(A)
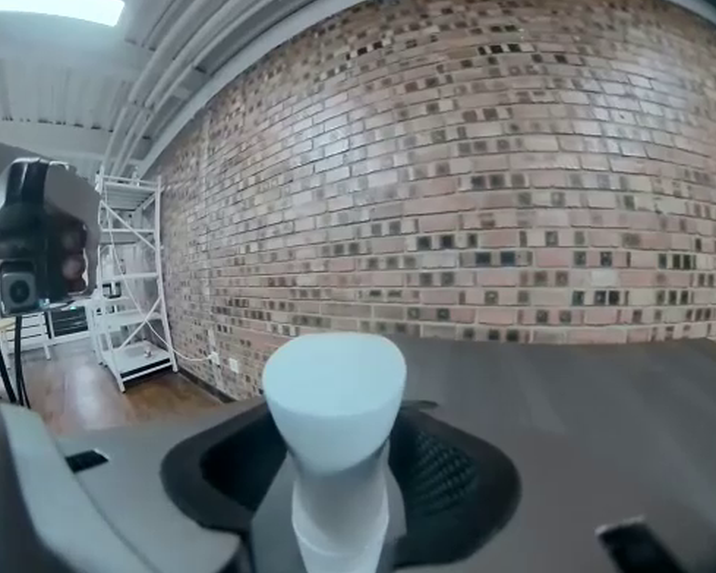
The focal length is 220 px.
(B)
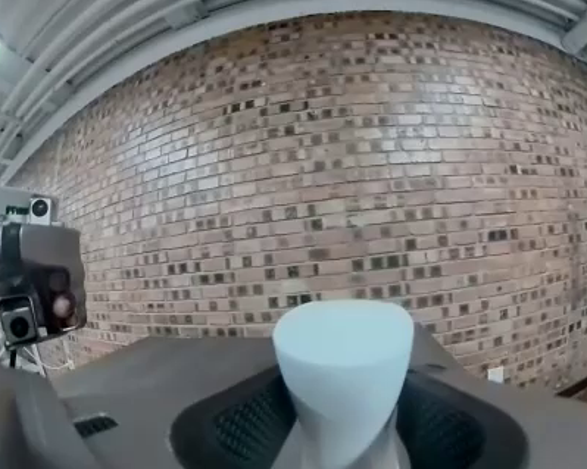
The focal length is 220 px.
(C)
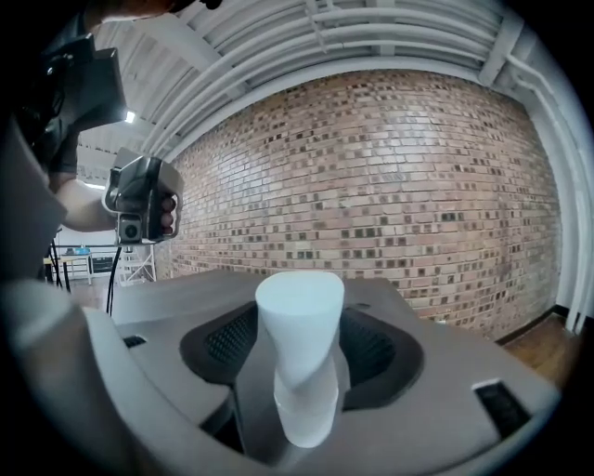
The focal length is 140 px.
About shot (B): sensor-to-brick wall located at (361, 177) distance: 85.0 cm
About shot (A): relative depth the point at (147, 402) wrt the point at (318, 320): 24.7 cm
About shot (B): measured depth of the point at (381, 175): 83.0 cm
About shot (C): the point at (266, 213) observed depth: 97.7 cm
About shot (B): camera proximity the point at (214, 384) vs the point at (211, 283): the point at (214, 384)
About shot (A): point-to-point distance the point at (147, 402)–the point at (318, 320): 170.9 cm
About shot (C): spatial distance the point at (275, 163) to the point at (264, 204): 32.4 cm
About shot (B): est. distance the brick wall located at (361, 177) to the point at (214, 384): 84.9 cm
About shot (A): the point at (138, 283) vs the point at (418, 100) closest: the point at (418, 100)
